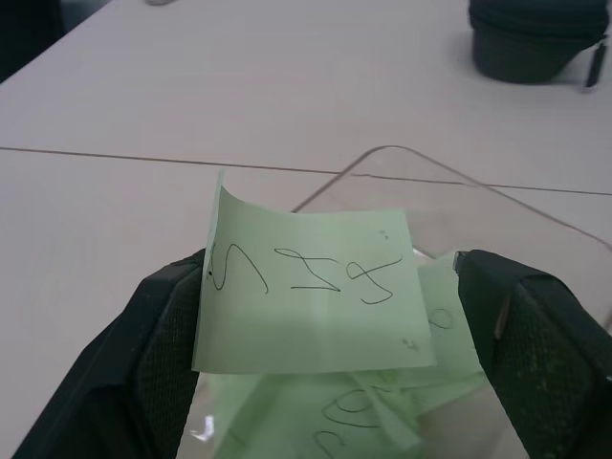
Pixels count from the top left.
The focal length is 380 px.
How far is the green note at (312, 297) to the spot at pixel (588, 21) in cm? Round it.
around 27 centimeters

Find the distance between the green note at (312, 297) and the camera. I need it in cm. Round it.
around 10 centimeters

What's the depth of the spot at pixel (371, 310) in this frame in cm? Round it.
around 10 centimeters

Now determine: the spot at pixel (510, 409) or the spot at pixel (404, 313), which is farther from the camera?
the spot at pixel (404, 313)

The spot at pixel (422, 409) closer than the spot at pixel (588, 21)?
yes

